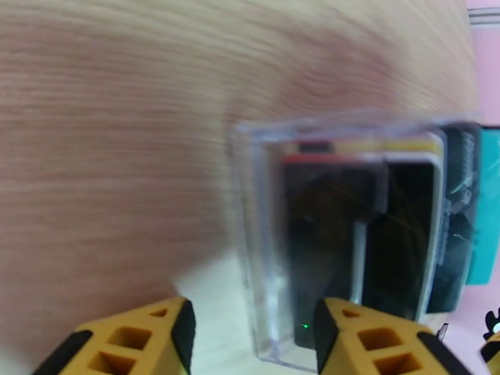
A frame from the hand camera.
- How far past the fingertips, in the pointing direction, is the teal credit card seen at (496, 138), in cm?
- 4.0cm more.
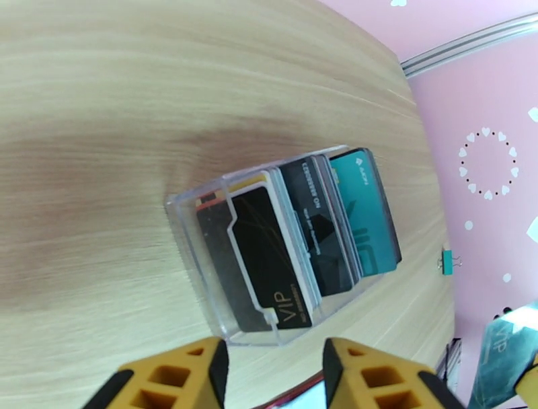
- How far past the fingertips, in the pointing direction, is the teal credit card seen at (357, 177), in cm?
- 11.3cm more.
